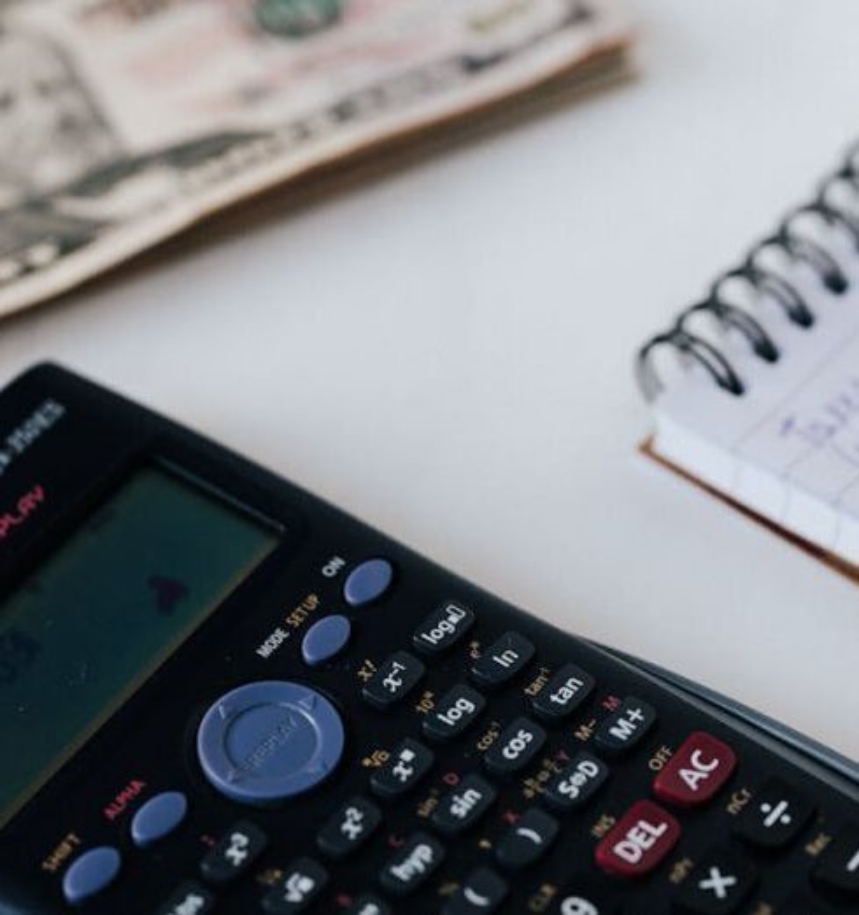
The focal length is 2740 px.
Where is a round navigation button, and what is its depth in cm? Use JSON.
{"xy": [269, 742], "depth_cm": 35.9}
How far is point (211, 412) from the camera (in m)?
0.434
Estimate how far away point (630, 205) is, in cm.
45.8
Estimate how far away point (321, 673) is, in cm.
36.4
